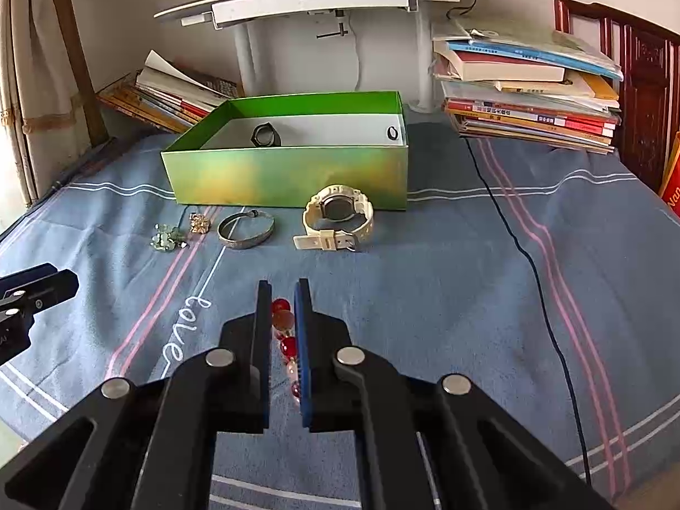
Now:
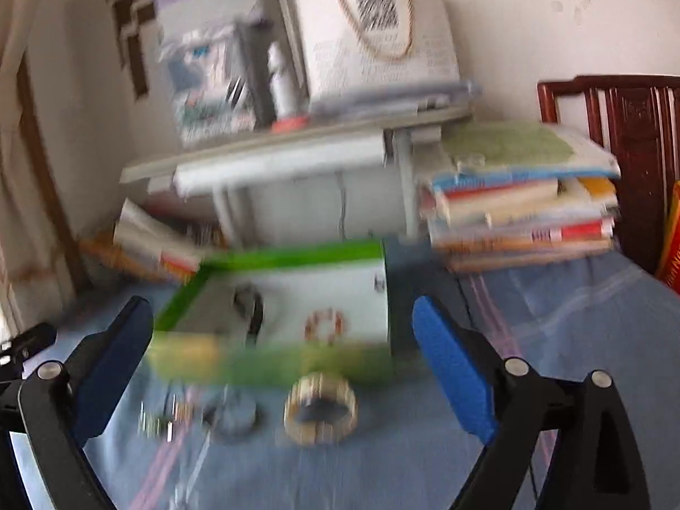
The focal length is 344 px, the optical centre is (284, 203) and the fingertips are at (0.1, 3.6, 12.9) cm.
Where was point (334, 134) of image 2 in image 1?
out of view
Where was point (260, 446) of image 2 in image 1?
[276, 255]
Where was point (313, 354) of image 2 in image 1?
[333, 164]
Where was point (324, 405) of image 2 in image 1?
[342, 210]
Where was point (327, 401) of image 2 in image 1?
[347, 202]
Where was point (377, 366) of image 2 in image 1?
[395, 176]
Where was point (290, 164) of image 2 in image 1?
[320, 6]
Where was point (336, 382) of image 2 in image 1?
[355, 191]
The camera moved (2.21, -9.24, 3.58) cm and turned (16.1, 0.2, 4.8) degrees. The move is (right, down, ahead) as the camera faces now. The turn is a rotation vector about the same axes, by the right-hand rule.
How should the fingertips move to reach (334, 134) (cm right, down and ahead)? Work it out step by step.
Match in image 1: out of view, so can't triangulate
Estimated depth ≈ 36.3 cm
Right of the camera = (x - centre x) · depth / focal length = (334 - 284) · 36.3 / 344 = 5.3 cm
Down from the camera = (y - centre y) · depth / focal length = (134 - 203) · 36.3 / 344 = -7.3 cm
From the fingertips = (right, down, depth) - fingertips = (5.3, -7.3, 36.3) - (0.1, 3.6, 12.9) = (5.2, -10.9, 23.4) cm
Would closing now pinch that exact spot? no
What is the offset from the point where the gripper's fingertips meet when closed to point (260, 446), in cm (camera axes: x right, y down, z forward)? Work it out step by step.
Match in image 1: (276, 255)
Lens distortion: too large to triangulate
Estimated depth ≈ 26.2 cm
Right of the camera ≈ -2.3 cm
Down from the camera ≈ 22.8 cm
From the fingertips = (right, down, depth) - fingertips = (-2.3, 22.8, 26.2) - (0.1, 3.6, 12.9) = (-2.4, 19.2, 13.3) cm
Would closing now pinch that exact spot? no
